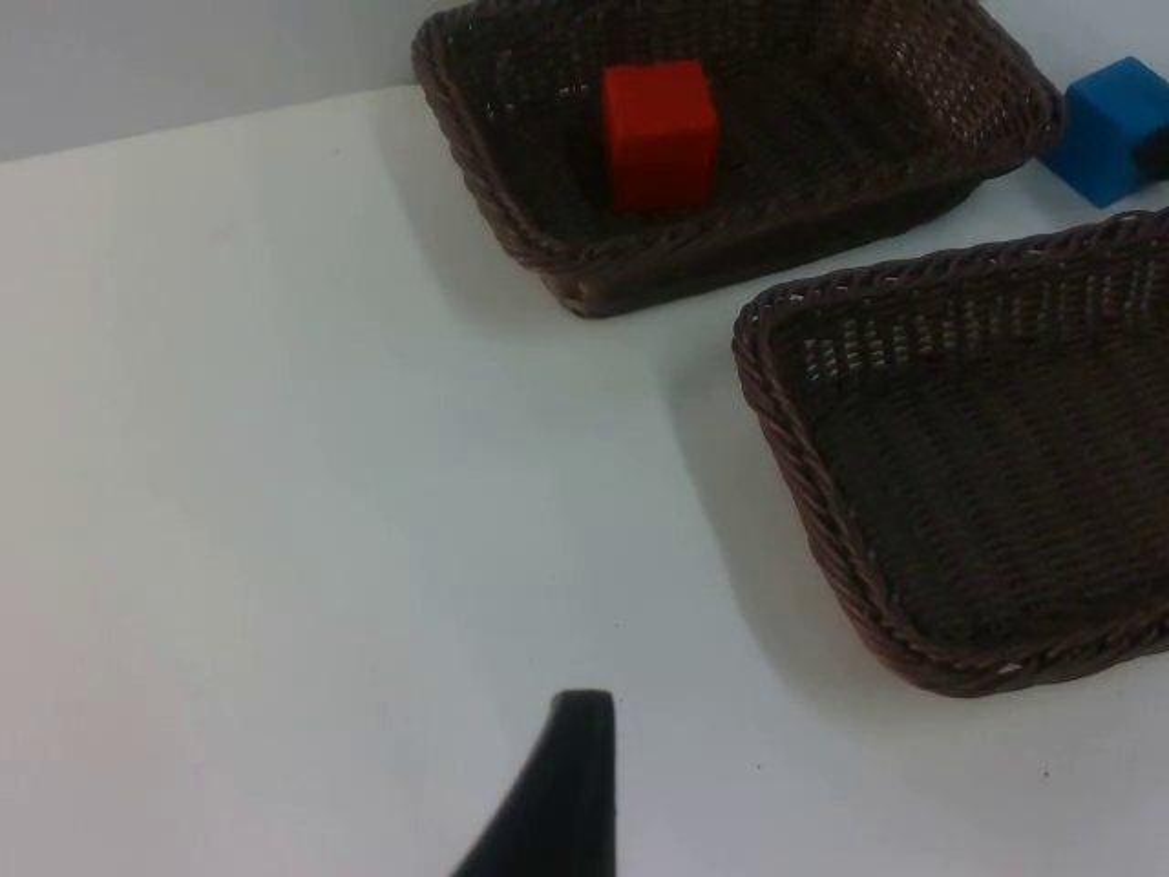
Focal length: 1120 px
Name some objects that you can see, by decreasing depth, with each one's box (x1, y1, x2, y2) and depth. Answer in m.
- brown wicker basket: [415, 0, 1063, 316]; 0.613 m
- red cube: [603, 60, 718, 210]; 0.532 m
- brown wicker basket: [734, 212, 1169, 696]; 0.501 m

